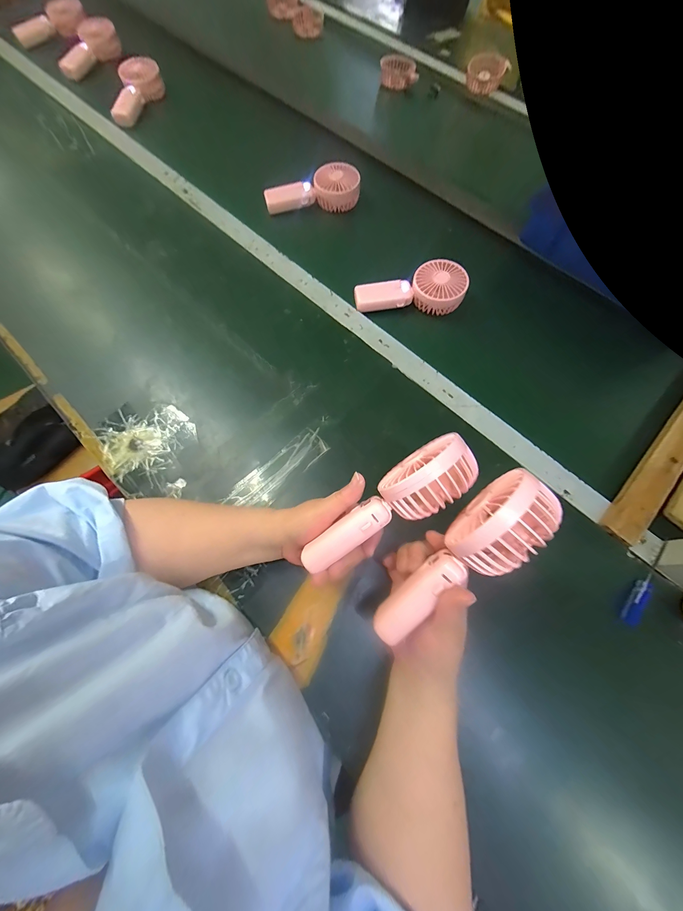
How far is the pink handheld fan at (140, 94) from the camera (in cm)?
68.7
